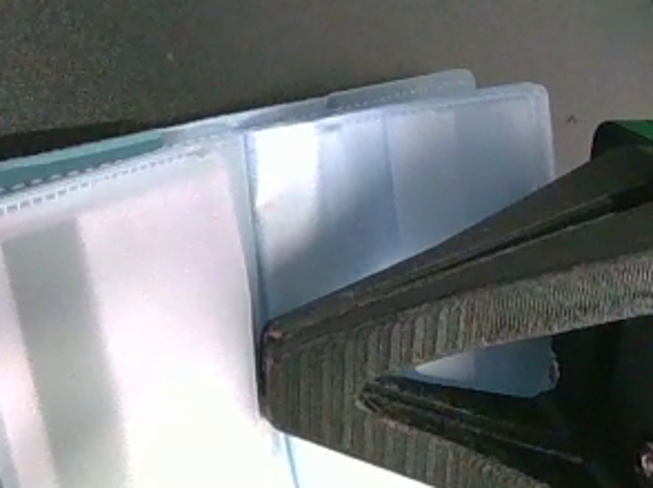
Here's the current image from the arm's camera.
Operator: Estimate the distance between the camera and the spot at x=247, y=214. Measure in millimetres. Leave out the unit.
Robot: 138
Operator: Which is more close to camera, the spot at x=558, y=214 or the spot at x=178, y=198?
Robot: spot at x=178, y=198
Operator: Identify the one closer to the camera: the spot at x=576, y=400 or the spot at x=507, y=478.
Robot: spot at x=507, y=478
Operator: At what distance from the camera does the spot at x=3, y=313 appear (millimetres)? Leave out the unit.
Robot: 96
Operator: Please report the distance between the lens and the spot at x=209, y=100. Measure in millimetres. Leave out the unit.
Robot: 144
Operator: I want to know how far the spot at x=247, y=214 is from the spot at x=576, y=400. Measure in millimetres. Leave out the unit.
Robot: 71
